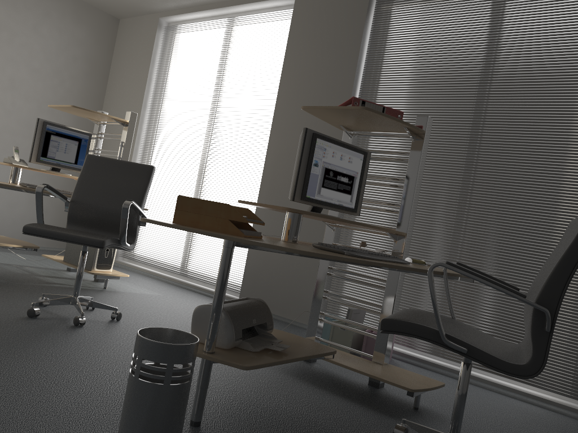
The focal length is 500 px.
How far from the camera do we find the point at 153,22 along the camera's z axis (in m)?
5.92

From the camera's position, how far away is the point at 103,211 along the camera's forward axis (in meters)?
3.35

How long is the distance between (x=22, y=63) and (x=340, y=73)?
360cm

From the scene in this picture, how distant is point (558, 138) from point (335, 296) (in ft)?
6.52

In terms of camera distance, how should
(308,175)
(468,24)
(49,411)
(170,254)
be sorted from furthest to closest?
(170,254)
(468,24)
(308,175)
(49,411)

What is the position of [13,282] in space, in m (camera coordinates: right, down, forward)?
(-2.09, 0.50, 3.80)

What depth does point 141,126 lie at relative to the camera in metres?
5.87

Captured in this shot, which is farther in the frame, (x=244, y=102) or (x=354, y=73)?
(x=244, y=102)

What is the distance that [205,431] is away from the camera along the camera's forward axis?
1859mm

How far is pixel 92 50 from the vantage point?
20.0 ft

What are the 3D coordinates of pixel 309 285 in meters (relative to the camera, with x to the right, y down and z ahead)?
(0.17, 0.58, 4.17)

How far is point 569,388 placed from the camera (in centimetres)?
306

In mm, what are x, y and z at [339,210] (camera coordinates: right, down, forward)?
(275, -32, 2726)

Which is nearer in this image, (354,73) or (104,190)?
(104,190)

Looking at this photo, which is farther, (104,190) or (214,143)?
(214,143)

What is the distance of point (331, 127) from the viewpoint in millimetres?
4242

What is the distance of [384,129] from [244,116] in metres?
2.49

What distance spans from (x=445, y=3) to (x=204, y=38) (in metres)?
2.67

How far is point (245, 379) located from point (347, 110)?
1.48m

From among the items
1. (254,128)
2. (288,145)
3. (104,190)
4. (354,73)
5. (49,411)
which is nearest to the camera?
(49,411)

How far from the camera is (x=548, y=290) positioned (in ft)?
5.37

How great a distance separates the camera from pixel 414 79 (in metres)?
3.93

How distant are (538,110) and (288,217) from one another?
2.11m
